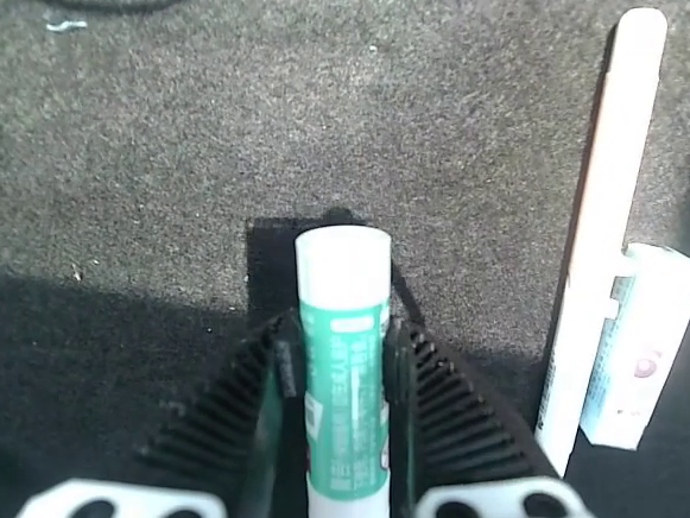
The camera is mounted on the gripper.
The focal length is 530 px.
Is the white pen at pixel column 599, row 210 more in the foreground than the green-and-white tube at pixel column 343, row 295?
No
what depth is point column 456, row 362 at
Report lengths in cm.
About 11.6 centimeters
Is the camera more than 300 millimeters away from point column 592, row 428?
No
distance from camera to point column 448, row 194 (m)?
About 0.154 meters
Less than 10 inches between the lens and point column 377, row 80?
Yes
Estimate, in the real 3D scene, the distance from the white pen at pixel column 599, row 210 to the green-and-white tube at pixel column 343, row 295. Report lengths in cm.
About 7.8 centimeters
